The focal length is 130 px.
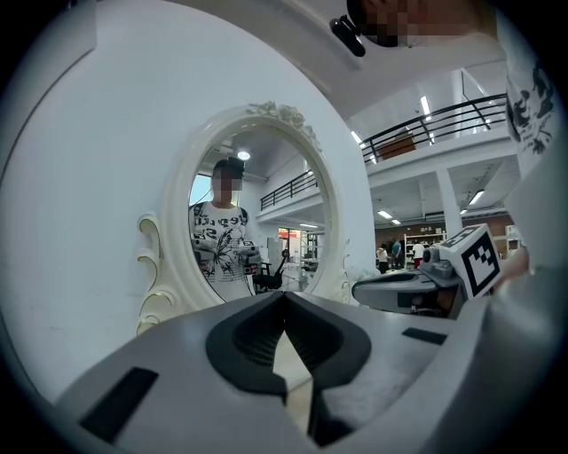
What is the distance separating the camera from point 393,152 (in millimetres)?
2292

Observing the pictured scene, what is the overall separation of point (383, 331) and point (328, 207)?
0.49 m

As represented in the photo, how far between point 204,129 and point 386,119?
5207 millimetres

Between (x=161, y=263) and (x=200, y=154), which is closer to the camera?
(x=161, y=263)

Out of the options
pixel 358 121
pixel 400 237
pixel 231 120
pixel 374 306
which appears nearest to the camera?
pixel 374 306

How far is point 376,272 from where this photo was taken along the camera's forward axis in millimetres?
574

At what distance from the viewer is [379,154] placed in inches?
102.11

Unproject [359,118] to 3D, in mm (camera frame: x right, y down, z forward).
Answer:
(2351, -3402, 3164)

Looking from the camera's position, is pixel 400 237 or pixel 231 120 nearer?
pixel 231 120

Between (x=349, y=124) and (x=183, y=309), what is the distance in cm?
536.9

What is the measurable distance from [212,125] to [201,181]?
0.435 ft

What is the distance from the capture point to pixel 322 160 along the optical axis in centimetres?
46.6

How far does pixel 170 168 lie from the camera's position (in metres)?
0.19

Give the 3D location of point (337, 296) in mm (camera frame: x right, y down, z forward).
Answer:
(199, 260, 448)

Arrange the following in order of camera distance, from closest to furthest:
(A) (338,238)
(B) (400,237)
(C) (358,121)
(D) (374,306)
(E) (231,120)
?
1. (D) (374,306)
2. (E) (231,120)
3. (A) (338,238)
4. (C) (358,121)
5. (B) (400,237)

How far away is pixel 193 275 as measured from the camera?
20.2 cm

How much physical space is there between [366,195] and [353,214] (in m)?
0.43

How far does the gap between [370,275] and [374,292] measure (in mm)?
513

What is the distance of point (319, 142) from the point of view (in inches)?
19.11

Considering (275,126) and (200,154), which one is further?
(275,126)

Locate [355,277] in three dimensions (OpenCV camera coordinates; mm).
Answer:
(307, 216, 521)

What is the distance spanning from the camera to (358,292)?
157mm

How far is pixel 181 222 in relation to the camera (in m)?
0.20
